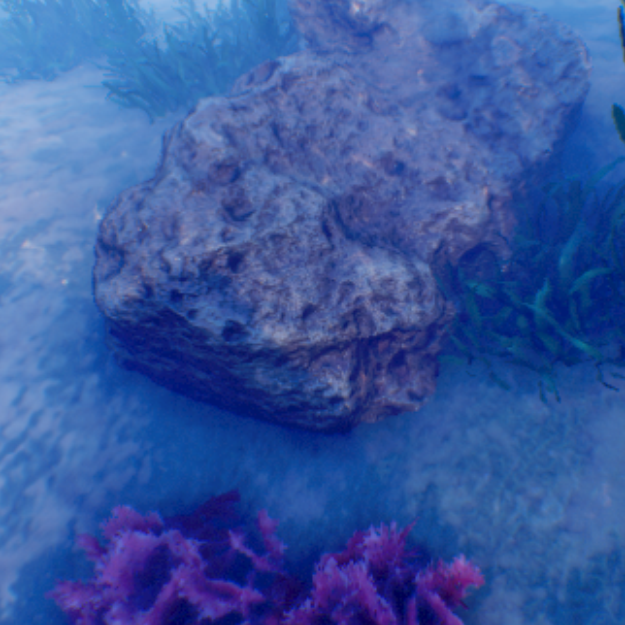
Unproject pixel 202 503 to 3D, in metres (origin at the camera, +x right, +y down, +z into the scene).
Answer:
(-0.94, 1.65, 5.58)

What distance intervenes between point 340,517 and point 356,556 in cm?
54

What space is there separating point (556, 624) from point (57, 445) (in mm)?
4902

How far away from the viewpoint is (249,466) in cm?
589

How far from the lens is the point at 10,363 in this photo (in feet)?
23.1

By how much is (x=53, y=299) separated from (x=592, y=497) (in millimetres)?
6009

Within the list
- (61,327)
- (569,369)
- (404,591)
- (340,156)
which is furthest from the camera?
(61,327)

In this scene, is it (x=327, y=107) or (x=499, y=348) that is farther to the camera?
(x=327, y=107)

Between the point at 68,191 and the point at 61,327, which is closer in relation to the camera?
the point at 61,327

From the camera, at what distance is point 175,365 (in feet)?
20.3

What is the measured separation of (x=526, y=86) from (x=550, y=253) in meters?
2.11

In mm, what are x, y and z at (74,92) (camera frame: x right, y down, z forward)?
(-4325, -4065, 11415)

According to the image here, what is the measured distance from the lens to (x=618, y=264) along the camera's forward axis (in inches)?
201

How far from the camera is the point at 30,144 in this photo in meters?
9.49

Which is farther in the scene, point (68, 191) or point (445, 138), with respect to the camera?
point (68, 191)

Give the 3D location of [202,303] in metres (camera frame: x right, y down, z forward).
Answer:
(-0.91, -0.09, 5.28)

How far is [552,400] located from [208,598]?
10.8ft

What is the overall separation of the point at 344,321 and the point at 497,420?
1614 millimetres

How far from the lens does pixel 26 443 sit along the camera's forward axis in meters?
6.60

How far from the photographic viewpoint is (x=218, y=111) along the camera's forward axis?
20.2ft

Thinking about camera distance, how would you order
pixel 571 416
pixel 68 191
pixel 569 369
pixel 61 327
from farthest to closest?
pixel 68 191 → pixel 61 327 → pixel 569 369 → pixel 571 416

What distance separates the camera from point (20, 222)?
8.14 metres

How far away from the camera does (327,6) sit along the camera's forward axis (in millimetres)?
7830
